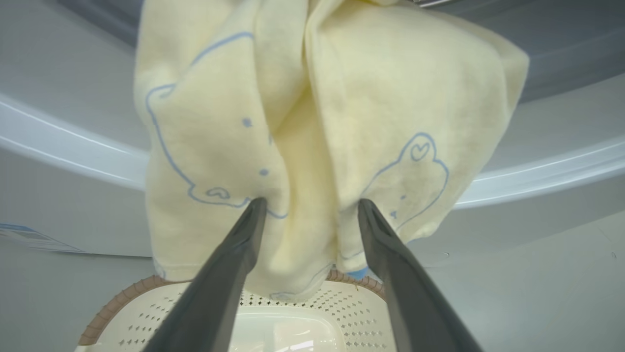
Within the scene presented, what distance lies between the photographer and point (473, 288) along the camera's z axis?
0.468 metres

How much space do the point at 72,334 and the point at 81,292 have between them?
4.8 cm

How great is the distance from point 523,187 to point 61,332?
50.3 centimetres

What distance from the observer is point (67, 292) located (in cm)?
29.9

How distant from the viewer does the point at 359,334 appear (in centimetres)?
26.7

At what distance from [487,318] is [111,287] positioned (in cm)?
61.9

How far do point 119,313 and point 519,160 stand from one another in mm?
338

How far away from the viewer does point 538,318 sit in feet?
1.542

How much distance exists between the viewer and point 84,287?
0.307 metres

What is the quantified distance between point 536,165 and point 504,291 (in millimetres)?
482

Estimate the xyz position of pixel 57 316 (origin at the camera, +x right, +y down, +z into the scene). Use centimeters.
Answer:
(-32.2, 17.8, 28.4)

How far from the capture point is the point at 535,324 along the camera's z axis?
0.461 meters

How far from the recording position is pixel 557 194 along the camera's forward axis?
0.499ft

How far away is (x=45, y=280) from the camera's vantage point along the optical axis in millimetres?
298

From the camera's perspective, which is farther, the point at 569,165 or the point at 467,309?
the point at 467,309

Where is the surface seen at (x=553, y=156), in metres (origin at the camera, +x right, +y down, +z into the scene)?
(0.148, -0.012, 0.143)

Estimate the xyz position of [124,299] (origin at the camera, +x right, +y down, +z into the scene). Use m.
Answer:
(-0.164, 0.108, 0.205)

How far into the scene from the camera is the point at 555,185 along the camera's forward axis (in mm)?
148

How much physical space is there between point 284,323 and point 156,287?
19.0 centimetres
